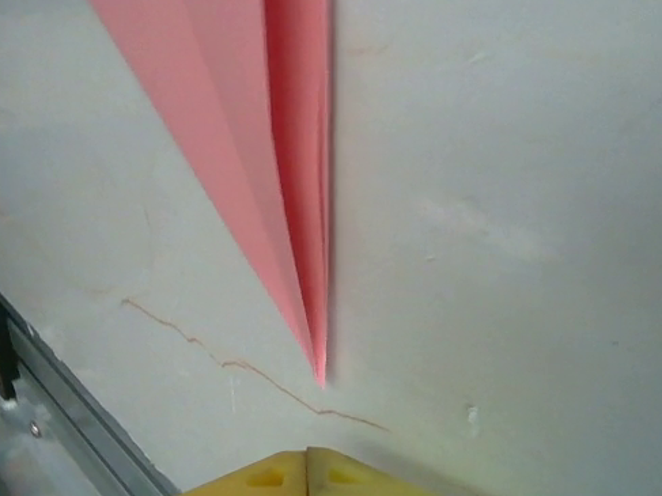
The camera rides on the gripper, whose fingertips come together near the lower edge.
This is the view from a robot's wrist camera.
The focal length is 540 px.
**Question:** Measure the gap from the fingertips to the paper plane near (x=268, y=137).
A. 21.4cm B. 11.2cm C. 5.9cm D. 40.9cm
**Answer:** C.

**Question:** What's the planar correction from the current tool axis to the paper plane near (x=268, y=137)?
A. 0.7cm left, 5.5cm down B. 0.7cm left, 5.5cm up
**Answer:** B.

